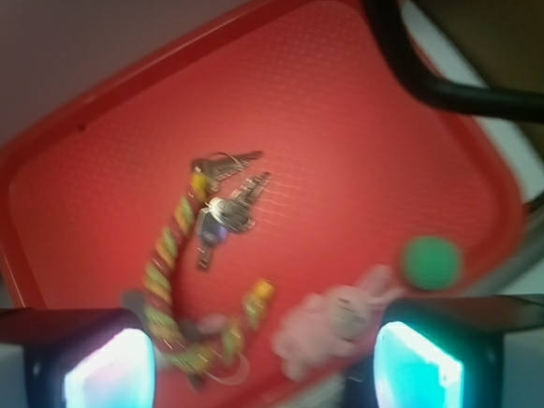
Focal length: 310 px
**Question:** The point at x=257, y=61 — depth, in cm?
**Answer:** about 28.3 cm

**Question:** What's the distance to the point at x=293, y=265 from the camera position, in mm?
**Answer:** about 250 mm

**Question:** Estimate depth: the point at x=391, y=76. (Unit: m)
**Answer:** about 0.279 m

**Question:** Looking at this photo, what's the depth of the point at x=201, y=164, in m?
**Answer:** about 0.264 m

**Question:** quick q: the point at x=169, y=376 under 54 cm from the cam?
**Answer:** yes

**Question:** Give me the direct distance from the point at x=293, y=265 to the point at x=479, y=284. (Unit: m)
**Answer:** about 0.148 m

